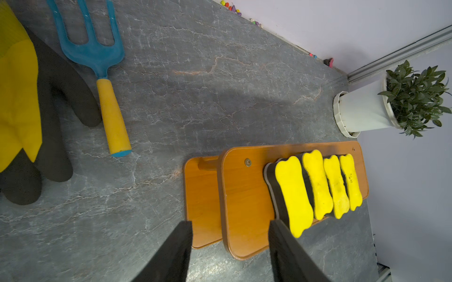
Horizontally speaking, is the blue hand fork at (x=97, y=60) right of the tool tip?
no
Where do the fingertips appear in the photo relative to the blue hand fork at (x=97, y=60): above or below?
below
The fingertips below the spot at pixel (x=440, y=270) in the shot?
no
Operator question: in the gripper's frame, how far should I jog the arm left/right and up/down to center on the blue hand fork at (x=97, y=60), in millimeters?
182 millimeters to the left / 80 millimeters up
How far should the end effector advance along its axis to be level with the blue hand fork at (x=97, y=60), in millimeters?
183 millimeters
